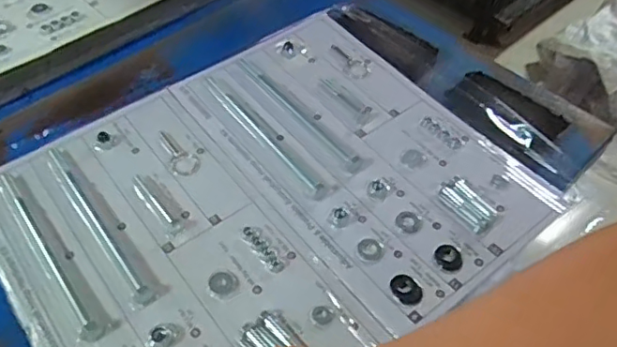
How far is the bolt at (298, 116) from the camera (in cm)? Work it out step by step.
Edge pixels: (239, 60), (359, 169)
Real size: about 18.7 cm
Size in the image = sqrt((359 - 239)^2 + (169 - 60)^2) = 162 px
Focal length: about 560 px
Distance from the camera = focal length * real size / size in the image = 560 * 18.7 / 162 = 64.6 cm
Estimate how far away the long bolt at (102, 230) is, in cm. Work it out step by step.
Edge pixels: (51, 149), (146, 304)
Real size: about 17.7 cm
Size in the image = sqrt((146 - 51)^2 + (304 - 149)^2) = 182 px
Distance from the camera = focal length * real size / size in the image = 560 * 17.7 / 182 = 54.5 cm
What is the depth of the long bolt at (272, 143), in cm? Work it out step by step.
Edge pixels: (207, 76), (324, 195)
Real size: about 18.6 cm
Size in the image = sqrt((324 - 207)^2 + (195 - 76)^2) = 167 px
Distance from the camera = focal length * real size / size in the image = 560 * 18.6 / 167 = 62.4 cm
